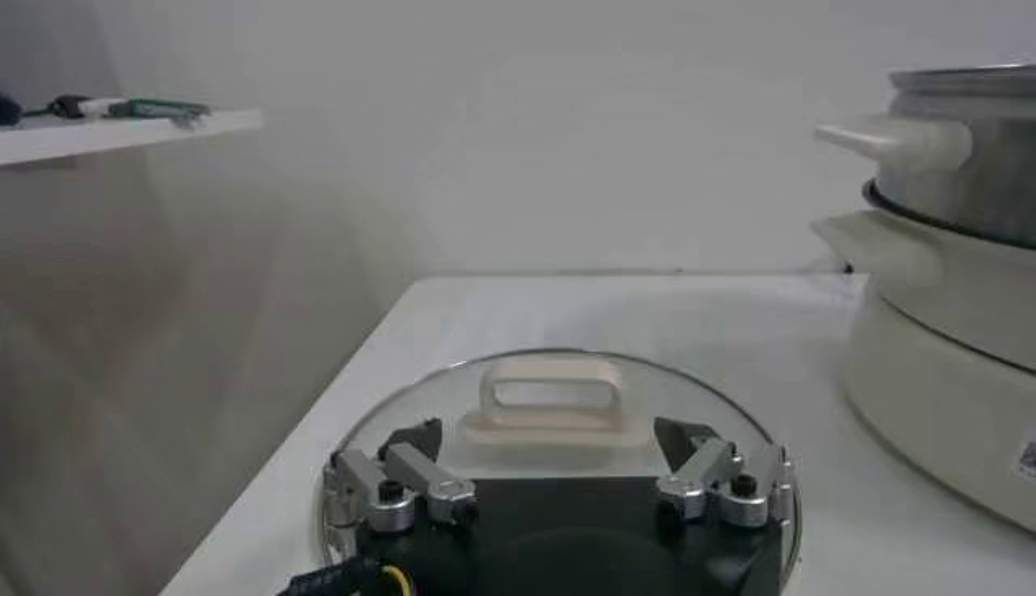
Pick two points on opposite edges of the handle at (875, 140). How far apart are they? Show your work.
Physical size: about 8.2 cm
Opposite edges: (816, 136), (971, 149)
Size in pixels = sqrt((971 - 816)^2 + (149 - 136)^2) = 156 px
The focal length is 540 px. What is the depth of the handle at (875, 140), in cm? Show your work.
Depth = focal length * physical size / size in pixels = 540 * 8.2 / 156 = 28.4 cm
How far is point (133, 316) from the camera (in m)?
0.778
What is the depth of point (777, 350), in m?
0.460
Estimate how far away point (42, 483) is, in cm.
94.2
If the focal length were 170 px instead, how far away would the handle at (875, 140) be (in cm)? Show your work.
Depth = focal length * physical size / size in pixels = 170 * 8.2 / 156 = 8.9 cm
